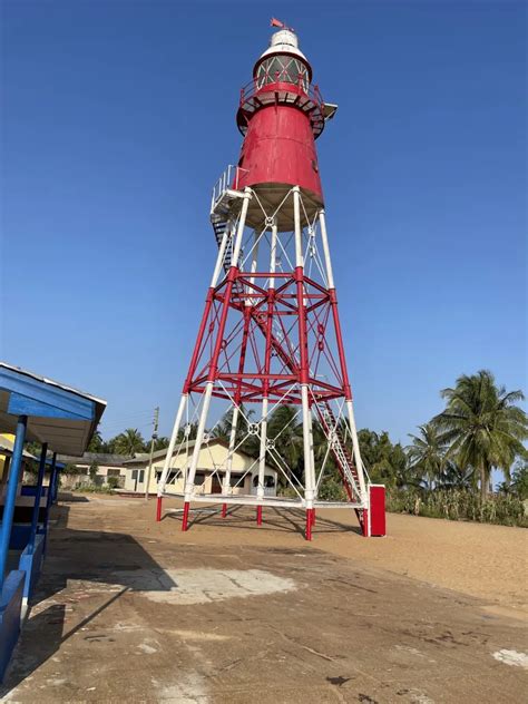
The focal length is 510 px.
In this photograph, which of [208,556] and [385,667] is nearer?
[385,667]

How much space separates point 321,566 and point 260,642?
23.7 feet

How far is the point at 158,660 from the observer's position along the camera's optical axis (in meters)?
5.59

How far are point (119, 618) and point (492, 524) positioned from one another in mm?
28292

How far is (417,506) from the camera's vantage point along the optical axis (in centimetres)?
3456

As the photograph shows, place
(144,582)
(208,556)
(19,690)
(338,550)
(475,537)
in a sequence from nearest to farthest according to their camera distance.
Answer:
(19,690) → (144,582) → (208,556) → (338,550) → (475,537)

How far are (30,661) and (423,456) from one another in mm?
46904

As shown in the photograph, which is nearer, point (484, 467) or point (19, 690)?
point (19, 690)

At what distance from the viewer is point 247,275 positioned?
20750mm

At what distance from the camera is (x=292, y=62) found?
74.2 ft

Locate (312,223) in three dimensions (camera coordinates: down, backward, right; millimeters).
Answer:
(-5877, -23203, 2214)

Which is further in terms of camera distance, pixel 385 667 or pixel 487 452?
pixel 487 452

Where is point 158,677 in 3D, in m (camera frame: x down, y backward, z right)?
(3.26, -5.08, -1.05)

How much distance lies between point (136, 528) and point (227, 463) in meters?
4.99

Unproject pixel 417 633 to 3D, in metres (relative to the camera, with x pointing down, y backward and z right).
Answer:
(4.08, -7.37, 2.22)

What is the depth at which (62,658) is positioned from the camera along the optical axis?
18.1 ft

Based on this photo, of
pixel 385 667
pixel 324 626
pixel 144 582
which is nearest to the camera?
pixel 385 667

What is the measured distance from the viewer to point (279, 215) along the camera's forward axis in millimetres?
23219

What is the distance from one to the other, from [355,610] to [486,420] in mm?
31323

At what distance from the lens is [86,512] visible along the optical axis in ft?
82.9

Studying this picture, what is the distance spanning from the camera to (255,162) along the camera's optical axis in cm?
2139

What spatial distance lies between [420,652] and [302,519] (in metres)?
20.3

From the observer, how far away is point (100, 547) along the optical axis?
14109 mm
